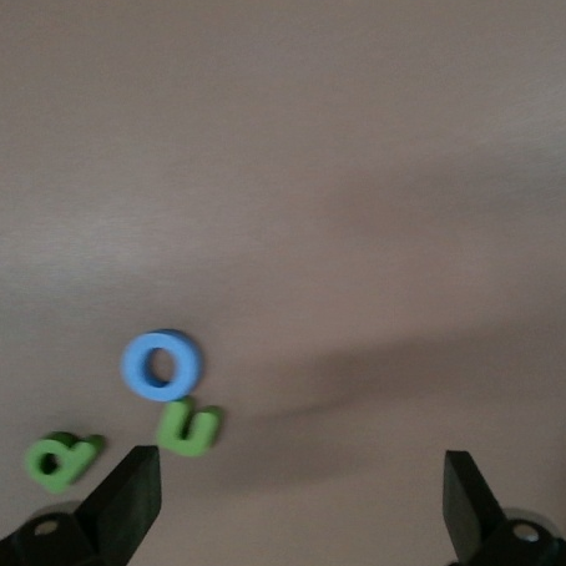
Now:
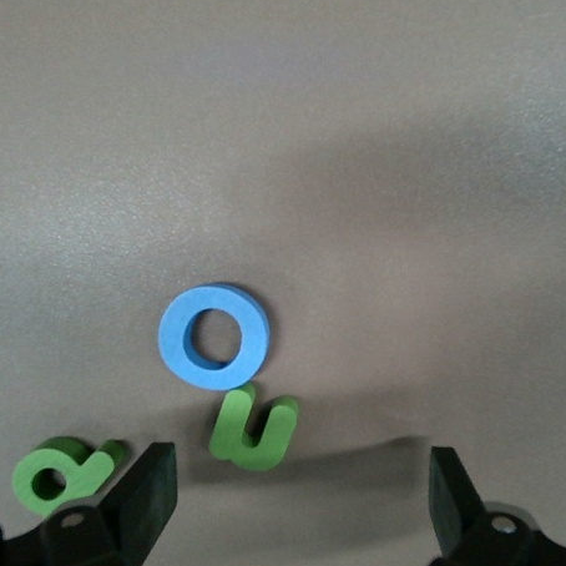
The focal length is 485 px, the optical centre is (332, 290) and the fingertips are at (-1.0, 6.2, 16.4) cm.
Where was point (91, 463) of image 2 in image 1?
[78, 449]
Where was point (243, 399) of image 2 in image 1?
[178, 408]
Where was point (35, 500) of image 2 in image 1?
[40, 474]
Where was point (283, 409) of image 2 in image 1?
[205, 415]
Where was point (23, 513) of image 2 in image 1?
[30, 484]
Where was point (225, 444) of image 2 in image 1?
[166, 437]
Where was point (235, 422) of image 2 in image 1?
[172, 422]
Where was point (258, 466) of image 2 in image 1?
[188, 453]
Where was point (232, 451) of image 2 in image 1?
[170, 442]
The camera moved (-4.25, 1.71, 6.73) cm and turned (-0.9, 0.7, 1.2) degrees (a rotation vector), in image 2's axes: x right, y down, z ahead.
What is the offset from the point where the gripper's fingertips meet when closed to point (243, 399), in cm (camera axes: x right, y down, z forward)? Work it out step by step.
In image 1: (178, 408)
Lens distortion: small
Without the rotation = (178, 408) rotated by (0.9, -0.7, -1.2) degrees = (174, 404)
Disparity in x = 174 − 243 = -69 px
Pixels from centre = 174 − 332 = -158 px
Depth = (focal length × move right − pixels from centre × move ahead) / disparity = (485 × (-4.25) − (-158) × 6.73) / (-69) = (-2061.25 − (-1063.34)) / (-69) = -997.91 / (-69) = 14.5 cm
Right of the camera = (x − centre x) × depth / focal length = (243 − 332) × 14.5 / 485 = -2.7 cm
Down from the camera = (y − centre y) × depth / focal length = (399 − 290) × 14.5 / 485 = 3.3 cm
Offset = (right, down, depth) − fingertips = (-2.7, 3.3, 14.5) − (-1.0, 6.2, 16.4) = (-1.7, -2.9, -1.9) cm
Is that point where the fingertips would close? no
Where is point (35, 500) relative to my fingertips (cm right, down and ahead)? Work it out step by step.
In image 1: (40, 474)
Lens distortion: small
Without the rotation = (40, 474) rotated by (0.9, -0.7, -1.2) degrees = (37, 473)
Disparity in y = 473 − 500 = -27 px
Pixels from centre = 473 − 290 = 183 px
Depth = (focal length × move down − pixels from centre × move ahead) / disparity = (485 × 1.71 − 183 × 6.73) / (-27) = (829.35 − 1231.59) / (-27) = -402.24 / (-27) = 14.9 cm
Right of the camera ≈ -9.3 cm
Down from the camera ≈ 6.5 cm
Offset = (right, down, depth) − fingertips = (-9.3, 6.5, 14.9) − (-1.0, 6.2, 16.4) = (-8.3, 0.3, -1.5) cm
Is that point where the fingertips would close? no
